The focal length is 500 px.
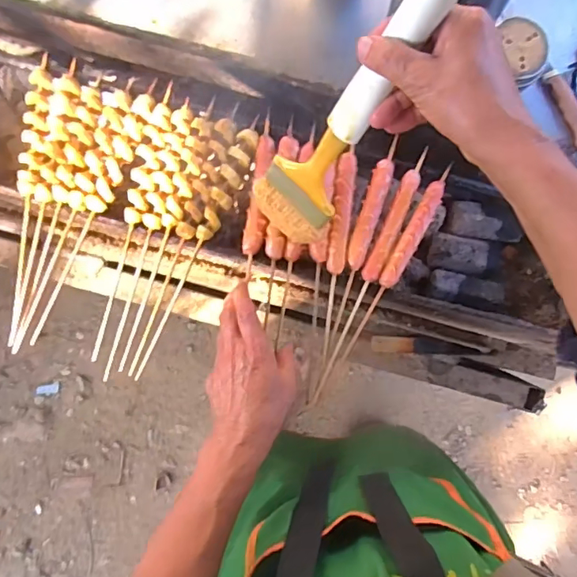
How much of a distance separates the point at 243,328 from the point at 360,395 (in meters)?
0.859

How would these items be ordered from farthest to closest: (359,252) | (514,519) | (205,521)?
(514,519) → (359,252) → (205,521)

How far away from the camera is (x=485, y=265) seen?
56.1 cm

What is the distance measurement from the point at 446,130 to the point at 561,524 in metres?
1.307

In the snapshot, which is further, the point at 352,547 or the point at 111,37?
the point at 111,37

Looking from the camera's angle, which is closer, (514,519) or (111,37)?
(111,37)

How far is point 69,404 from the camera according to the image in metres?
1.276

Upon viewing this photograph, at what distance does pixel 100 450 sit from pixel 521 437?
41.53 inches

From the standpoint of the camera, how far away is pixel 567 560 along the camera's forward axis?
3.967 ft

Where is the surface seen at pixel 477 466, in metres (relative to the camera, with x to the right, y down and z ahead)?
(0.497, 0.465, 1.264)

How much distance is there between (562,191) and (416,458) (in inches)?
16.65

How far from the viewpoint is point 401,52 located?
0.970 ft

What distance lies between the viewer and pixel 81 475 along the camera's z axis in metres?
1.253

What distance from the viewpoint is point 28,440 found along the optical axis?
1256 mm

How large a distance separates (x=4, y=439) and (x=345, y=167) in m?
1.134

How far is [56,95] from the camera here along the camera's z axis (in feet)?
1.739

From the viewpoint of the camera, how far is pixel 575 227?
267mm

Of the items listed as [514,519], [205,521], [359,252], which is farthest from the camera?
[514,519]

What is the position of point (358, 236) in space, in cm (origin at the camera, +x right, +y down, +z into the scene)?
(7.4, -5.4, 50.7)

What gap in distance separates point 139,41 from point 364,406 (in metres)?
0.991

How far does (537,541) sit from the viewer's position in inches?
48.35

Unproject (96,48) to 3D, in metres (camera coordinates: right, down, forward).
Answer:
(-0.204, -0.260, 0.560)

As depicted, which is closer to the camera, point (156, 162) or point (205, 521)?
point (205, 521)
